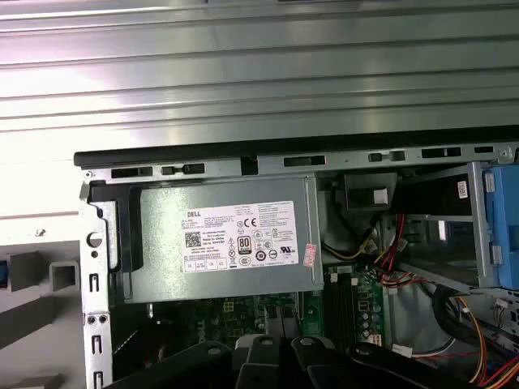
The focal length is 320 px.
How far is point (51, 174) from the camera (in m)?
0.375
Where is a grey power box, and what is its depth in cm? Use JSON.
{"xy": [228, 238], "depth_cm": 21.5}
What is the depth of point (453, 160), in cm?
21.2
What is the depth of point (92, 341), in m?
0.196
